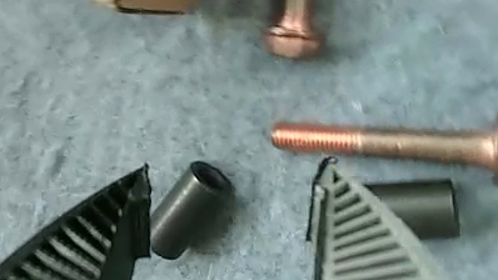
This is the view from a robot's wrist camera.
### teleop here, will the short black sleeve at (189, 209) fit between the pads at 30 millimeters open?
yes

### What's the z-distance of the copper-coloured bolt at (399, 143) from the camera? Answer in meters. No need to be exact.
0.17 meters

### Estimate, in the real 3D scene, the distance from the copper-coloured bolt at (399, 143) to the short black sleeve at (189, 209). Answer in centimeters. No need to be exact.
7 centimeters

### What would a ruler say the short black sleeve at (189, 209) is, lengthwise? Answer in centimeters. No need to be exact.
4 centimeters

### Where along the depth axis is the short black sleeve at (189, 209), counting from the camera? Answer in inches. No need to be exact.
8 inches

